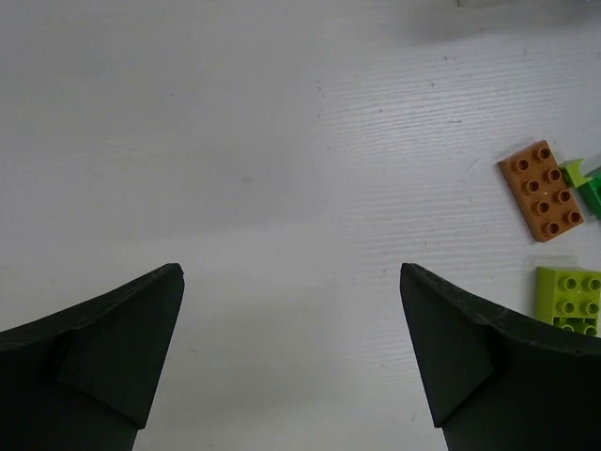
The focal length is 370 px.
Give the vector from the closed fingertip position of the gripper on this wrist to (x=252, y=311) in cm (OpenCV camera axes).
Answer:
(-3.0, 4.1, 11.2)

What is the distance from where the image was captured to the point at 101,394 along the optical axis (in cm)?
9.2

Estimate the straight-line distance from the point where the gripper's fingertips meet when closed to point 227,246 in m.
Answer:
0.119

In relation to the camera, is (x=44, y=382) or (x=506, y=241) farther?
(x=506, y=241)

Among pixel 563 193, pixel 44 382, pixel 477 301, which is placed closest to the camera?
pixel 44 382

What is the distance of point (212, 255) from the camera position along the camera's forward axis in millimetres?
259

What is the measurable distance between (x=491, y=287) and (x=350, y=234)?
10.8 centimetres

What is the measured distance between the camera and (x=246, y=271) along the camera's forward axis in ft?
0.851

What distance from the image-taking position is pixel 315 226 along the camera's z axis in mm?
258

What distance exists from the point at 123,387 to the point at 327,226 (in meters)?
0.176

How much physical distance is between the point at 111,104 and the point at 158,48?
0.050 metres

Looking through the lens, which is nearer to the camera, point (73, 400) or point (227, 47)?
point (73, 400)

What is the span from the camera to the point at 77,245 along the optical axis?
0.257m

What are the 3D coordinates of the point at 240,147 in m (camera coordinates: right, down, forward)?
(-0.043, -0.058, 0.254)

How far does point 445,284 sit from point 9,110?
299 millimetres

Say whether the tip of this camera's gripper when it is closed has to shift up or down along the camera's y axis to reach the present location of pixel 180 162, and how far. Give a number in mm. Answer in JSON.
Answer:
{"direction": "up", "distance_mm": 64}

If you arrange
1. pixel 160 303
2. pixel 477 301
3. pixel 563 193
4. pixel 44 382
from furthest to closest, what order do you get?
pixel 563 193
pixel 160 303
pixel 477 301
pixel 44 382

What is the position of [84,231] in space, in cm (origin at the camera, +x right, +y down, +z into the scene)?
(-15.4, 0.1, 25.7)

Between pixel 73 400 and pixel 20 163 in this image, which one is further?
pixel 20 163

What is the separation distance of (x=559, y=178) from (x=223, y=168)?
227mm

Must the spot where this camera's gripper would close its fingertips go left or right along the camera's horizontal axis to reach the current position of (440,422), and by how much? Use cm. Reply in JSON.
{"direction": "right", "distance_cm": 4.7}

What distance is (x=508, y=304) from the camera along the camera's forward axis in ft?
0.859

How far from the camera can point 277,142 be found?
254mm

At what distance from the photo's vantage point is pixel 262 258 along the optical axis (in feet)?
0.849

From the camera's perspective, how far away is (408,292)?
0.139 m

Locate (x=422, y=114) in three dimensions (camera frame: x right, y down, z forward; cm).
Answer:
(8.2, -8.1, 25.3)

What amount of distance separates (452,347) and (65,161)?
0.270m
